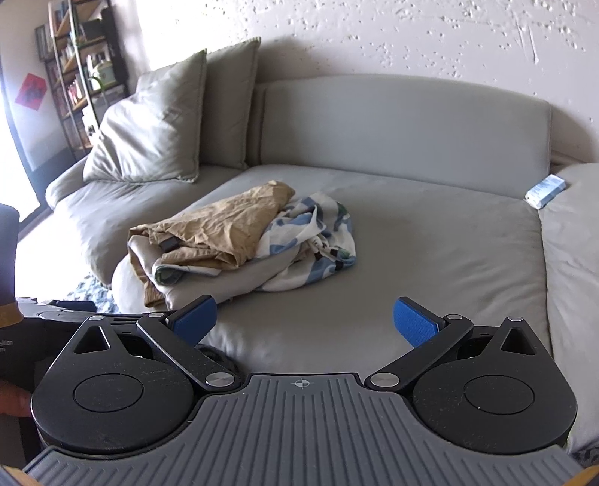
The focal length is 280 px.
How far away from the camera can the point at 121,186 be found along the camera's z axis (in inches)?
36.75

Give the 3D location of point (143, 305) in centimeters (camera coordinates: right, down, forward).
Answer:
(-27.1, 11.5, 40.9)

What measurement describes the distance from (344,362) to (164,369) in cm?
27.5

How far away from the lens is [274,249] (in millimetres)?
391

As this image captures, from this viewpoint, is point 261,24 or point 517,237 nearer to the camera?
point 517,237

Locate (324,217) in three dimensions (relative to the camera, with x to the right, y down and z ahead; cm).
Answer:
(3.8, -3.7, 48.7)

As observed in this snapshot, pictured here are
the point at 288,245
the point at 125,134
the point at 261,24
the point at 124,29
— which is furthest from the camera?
the point at 124,29

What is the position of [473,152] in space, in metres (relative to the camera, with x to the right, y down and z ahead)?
(0.415, -0.208, 0.566)

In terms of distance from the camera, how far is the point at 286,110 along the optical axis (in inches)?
32.10

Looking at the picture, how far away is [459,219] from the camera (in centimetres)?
48.3

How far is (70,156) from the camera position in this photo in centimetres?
208.3

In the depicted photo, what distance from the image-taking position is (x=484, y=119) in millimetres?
527

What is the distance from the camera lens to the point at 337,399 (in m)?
0.054

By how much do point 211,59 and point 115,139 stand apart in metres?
0.578

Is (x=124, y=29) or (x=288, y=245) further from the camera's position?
(x=124, y=29)

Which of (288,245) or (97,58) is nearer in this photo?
(288,245)

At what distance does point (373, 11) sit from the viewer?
1.934 feet

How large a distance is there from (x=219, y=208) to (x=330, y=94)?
499 mm

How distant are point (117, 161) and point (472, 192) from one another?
1.259 meters

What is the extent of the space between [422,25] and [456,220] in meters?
0.559

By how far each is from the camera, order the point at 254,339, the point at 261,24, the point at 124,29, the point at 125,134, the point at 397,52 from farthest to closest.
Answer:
the point at 124,29 > the point at 125,134 > the point at 261,24 > the point at 397,52 > the point at 254,339

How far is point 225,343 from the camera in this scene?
1.093 feet

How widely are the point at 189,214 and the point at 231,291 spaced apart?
17.2cm
